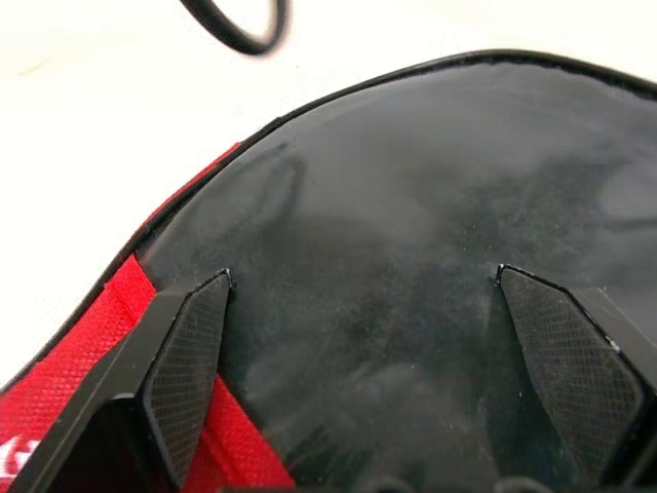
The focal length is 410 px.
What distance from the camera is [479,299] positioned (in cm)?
10.4

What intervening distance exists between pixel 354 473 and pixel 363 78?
158 mm

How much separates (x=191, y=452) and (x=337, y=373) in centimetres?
3.6

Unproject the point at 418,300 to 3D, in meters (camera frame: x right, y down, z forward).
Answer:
(0.025, 0.014, 0.104)

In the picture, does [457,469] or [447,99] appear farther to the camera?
[447,99]

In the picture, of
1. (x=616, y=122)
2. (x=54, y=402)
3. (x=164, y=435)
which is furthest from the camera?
(x=616, y=122)

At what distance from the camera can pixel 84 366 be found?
0.290 ft

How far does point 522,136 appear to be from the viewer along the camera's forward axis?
0.433 feet

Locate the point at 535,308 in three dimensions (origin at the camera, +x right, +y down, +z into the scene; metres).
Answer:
(0.045, 0.013, 0.086)

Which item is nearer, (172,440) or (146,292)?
(172,440)

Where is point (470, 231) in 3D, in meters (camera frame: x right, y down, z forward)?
(0.042, -0.004, 0.114)

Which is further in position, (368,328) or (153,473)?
(368,328)

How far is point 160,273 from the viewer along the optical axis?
0.350 feet

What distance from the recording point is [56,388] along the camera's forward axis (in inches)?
3.37

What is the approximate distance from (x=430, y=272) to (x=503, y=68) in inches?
3.71

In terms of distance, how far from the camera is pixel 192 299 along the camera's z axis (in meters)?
0.08

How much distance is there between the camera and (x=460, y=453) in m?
0.08

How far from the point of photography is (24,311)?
129 mm

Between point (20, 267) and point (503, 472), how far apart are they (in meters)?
0.16

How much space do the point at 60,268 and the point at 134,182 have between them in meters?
0.04

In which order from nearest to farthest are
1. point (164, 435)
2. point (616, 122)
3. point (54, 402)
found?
point (164, 435), point (54, 402), point (616, 122)

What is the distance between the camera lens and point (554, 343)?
78 mm

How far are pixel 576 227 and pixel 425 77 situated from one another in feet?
0.24
